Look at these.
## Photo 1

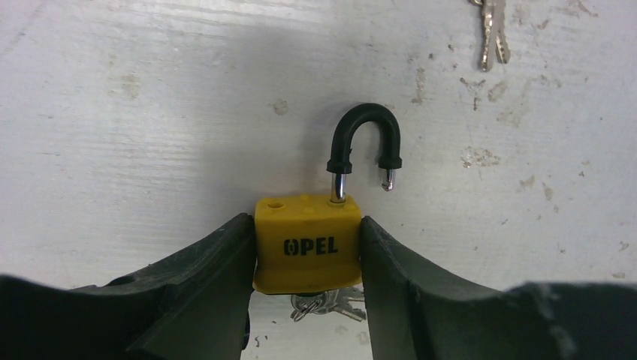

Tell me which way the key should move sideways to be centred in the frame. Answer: left
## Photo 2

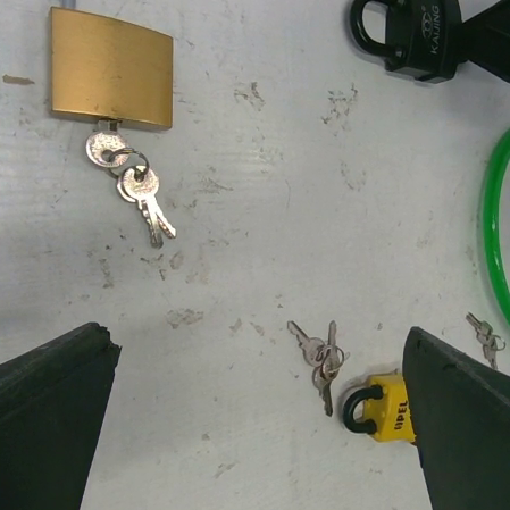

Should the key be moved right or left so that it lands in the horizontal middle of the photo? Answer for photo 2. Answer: right
